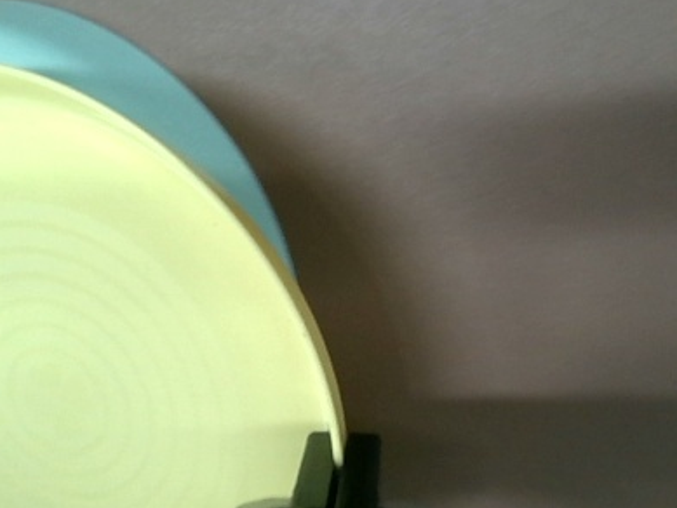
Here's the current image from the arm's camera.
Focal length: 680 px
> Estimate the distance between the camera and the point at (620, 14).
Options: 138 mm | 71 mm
138 mm
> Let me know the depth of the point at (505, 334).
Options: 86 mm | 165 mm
165 mm
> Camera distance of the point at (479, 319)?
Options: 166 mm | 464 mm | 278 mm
166 mm
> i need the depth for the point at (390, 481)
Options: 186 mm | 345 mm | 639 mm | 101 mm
186 mm
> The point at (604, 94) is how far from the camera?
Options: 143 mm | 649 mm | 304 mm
143 mm
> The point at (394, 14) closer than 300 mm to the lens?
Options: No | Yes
Yes
